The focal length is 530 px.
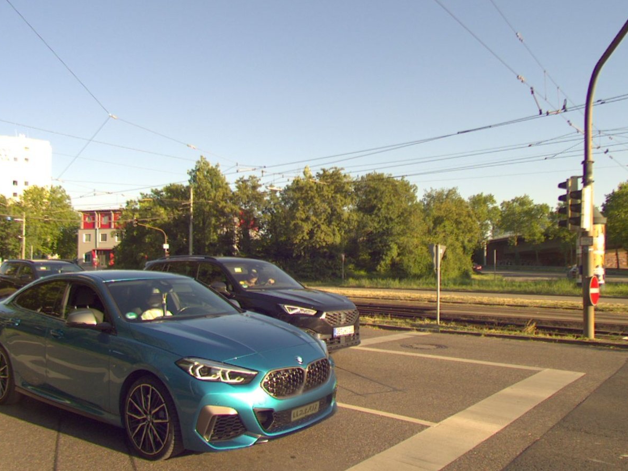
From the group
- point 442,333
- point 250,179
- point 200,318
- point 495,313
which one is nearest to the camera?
point 200,318

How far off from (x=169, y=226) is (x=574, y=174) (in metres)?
59.9

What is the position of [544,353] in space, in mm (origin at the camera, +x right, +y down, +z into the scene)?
(3977, 2002, 9211)

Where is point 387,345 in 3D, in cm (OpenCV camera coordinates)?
(138, 203, 997)

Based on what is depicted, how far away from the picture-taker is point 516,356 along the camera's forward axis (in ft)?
29.0

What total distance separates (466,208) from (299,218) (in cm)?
2613

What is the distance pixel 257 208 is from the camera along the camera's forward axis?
61315 mm

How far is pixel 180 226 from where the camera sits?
67.2m

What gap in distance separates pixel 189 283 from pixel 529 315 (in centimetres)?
1446

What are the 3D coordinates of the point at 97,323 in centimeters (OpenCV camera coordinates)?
(-190, 75, 446)

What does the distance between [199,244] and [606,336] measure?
191ft

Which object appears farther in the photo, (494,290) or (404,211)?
(404,211)

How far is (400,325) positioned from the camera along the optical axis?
1316 centimetres

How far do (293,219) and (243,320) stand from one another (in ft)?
159

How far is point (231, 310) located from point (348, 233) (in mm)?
48277

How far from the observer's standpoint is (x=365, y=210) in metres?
53.9

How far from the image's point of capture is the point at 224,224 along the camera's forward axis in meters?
59.1

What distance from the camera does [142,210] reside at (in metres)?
71.0

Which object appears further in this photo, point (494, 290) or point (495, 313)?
point (494, 290)

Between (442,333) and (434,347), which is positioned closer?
(434,347)

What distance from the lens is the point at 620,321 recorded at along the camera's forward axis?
15605 mm

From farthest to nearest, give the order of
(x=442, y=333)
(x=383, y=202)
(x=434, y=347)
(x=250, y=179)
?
(x=250, y=179)
(x=383, y=202)
(x=442, y=333)
(x=434, y=347)

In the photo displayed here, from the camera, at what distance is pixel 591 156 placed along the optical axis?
1126cm
